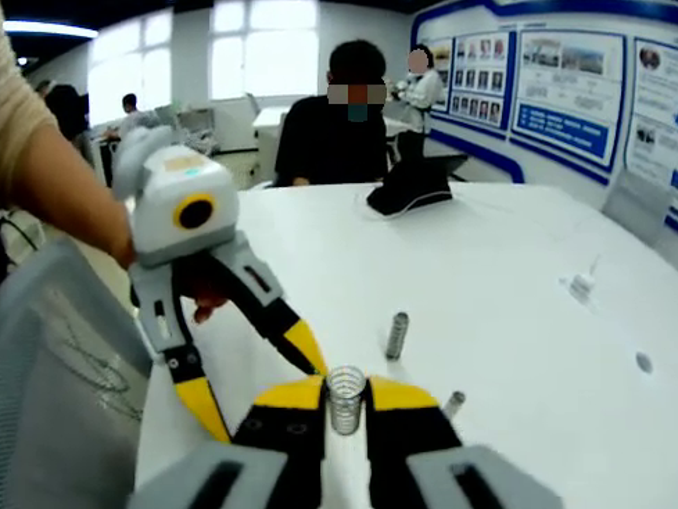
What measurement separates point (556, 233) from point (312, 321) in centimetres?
58.9

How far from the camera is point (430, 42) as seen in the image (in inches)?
127.17

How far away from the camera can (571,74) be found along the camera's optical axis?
1.38m

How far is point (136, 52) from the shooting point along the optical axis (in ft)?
9.52

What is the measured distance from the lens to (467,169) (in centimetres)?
310.0

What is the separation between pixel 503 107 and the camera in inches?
89.66

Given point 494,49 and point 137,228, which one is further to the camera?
point 494,49

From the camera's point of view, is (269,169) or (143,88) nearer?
(269,169)

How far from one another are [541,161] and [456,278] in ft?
7.87

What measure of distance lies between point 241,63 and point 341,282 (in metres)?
4.53

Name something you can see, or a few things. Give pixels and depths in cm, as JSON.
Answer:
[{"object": "seated person", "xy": [344, 126], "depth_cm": 93.8}]

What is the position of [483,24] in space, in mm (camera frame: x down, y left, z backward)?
(-2505, -1573, -2152)

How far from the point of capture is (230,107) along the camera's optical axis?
3879mm

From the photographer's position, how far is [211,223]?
0.571 ft

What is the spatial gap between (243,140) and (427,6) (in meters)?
3.61

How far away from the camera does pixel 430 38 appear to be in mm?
3198

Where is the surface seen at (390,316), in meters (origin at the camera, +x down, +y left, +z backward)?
(0.074, -0.060, -0.334)

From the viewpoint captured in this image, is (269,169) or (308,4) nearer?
(269,169)
